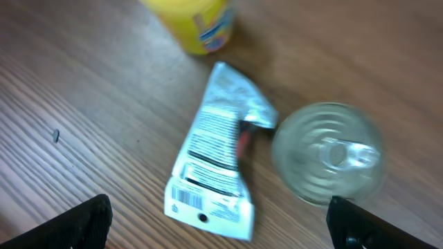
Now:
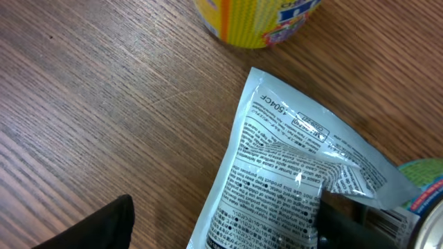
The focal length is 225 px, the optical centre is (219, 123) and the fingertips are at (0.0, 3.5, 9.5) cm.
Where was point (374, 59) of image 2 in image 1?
[275, 55]
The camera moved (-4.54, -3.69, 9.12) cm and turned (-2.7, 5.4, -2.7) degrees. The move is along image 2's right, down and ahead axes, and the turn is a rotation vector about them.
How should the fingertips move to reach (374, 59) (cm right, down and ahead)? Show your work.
In image 1: (275, 55)
Lens distortion: small
Without the rotation = (275, 55) rotated by (2.7, -5.4, 2.7) degrees = (257, 47)
Disparity in x = 257 - 374 = -117 px
Pixels from centre = 257 - 219 = 38 px
Depth = (focal length * move right - pixels from centre * move ahead) / disparity = (225 * (-4.54) - 38 * 9.12) / (-117) = (-1021.5 - 346.56) / (-117) = -1368.06 / (-117) = 11.7 cm
Right of the camera ~ 8.2 cm
Down from the camera ~ -3.4 cm
Offset = (right, down, depth) - fingertips = (8.2, -3.4, 11.7) - (0.0, 3.5, 9.5) = (8.2, -6.9, 2.2) cm
Would the fingertips close on that exact spot? no
